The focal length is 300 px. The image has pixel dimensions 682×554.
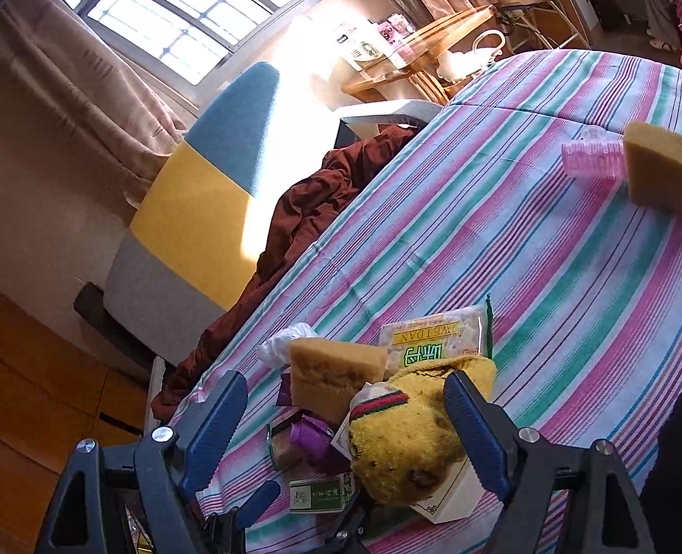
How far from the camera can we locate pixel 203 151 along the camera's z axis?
83.1 cm

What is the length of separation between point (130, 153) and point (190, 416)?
113.7 centimetres

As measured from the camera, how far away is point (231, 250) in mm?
944

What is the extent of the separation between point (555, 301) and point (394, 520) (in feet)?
0.64

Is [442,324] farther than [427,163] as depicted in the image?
No

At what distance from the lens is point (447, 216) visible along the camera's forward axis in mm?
296

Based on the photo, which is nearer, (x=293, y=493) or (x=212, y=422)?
(x=212, y=422)

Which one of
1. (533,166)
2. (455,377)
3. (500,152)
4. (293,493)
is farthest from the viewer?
(500,152)

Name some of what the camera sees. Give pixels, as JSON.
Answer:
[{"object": "pink roller", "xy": [592, 160]}]

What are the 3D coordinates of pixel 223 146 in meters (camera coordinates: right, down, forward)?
(-0.377, -0.425, 0.836)

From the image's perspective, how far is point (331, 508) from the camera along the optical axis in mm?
166

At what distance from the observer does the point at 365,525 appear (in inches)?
5.17

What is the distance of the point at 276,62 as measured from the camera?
991 millimetres

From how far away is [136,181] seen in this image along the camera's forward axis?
90.6 cm

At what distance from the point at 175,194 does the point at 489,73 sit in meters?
0.94

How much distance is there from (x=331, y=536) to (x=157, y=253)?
1.04 metres

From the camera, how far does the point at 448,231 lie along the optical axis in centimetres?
28.3

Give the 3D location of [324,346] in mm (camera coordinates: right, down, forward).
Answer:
(-12, 50, 211)
